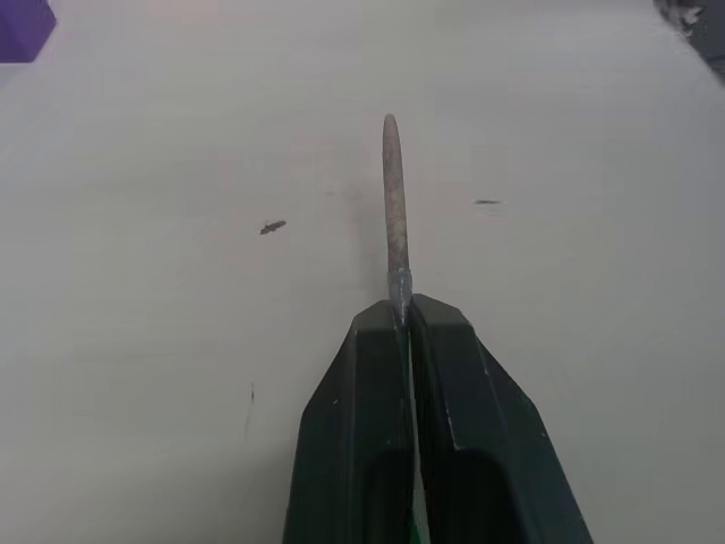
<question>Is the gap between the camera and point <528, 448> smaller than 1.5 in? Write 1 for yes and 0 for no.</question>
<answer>0</answer>
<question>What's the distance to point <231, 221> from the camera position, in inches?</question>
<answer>5.0 in.</answer>
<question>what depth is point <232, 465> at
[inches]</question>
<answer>Estimated at 3.6 in.</answer>
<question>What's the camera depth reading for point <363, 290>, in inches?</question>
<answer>Estimated at 4.4 in.</answer>
